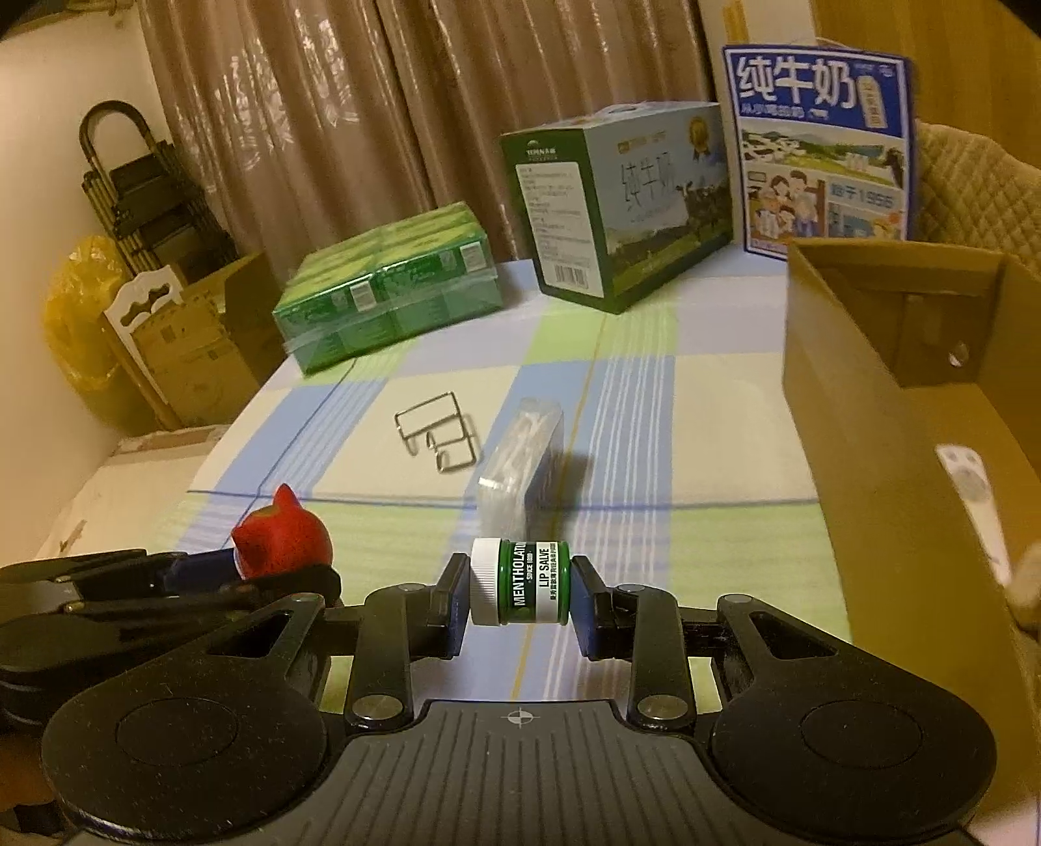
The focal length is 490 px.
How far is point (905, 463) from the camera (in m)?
0.143
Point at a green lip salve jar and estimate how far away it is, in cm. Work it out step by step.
Pixel: (518, 583)
Edge pixels: (520, 542), (520, 622)
Apparent size = 622 - 542 = 80 px
True size: about 2.3 cm
Distance = focal length * true size / apparent size = 490 * 2.3 / 80 = 14.1 cm
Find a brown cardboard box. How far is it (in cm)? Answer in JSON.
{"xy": [211, 351], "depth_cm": 104.3}
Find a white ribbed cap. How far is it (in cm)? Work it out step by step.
Pixel: (486, 615)
Edge pixels: (484, 625), (486, 538)
Apparent size = sqrt((486 - 484)^2 + (625 - 538)^2) = 87 px
True size: about 2.5 cm
Distance = focal length * true size / apparent size = 490 * 2.5 / 87 = 14.1 cm
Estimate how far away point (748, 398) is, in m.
0.359
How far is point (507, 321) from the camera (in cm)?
54.2
